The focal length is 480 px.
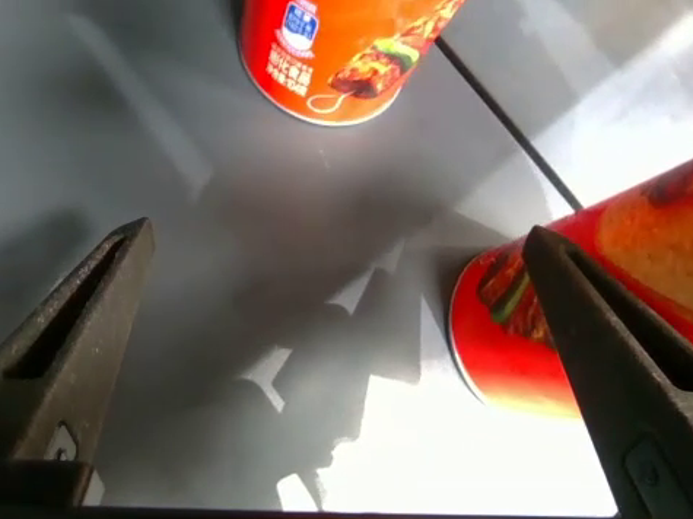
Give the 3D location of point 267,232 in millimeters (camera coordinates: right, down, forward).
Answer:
(-28, -10, 168)

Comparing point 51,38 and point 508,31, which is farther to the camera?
point 508,31

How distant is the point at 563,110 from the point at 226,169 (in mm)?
153

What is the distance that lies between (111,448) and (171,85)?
125 mm

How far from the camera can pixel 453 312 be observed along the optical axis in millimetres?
177

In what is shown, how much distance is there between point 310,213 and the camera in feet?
0.574

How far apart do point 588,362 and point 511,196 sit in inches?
4.47

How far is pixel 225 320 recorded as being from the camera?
0.156 m

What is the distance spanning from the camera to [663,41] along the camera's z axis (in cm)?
25.5

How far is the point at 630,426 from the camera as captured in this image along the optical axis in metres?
0.088

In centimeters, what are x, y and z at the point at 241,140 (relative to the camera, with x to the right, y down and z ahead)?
(-3.9, -4.4, 17.3)

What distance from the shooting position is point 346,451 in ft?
0.523

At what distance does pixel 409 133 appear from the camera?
0.198m

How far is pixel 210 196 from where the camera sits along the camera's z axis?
16.4cm

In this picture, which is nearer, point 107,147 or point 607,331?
point 607,331

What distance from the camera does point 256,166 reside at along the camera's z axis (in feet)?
0.566

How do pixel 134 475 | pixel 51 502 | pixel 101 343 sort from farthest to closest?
pixel 134 475, pixel 101 343, pixel 51 502

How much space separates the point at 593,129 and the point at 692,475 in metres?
0.185

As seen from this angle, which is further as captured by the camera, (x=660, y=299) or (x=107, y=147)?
(x=107, y=147)

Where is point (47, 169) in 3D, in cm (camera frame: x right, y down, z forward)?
(-9.8, -3.0, 14.7)

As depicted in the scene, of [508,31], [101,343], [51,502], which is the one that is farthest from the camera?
[508,31]

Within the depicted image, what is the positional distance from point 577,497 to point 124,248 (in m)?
0.177
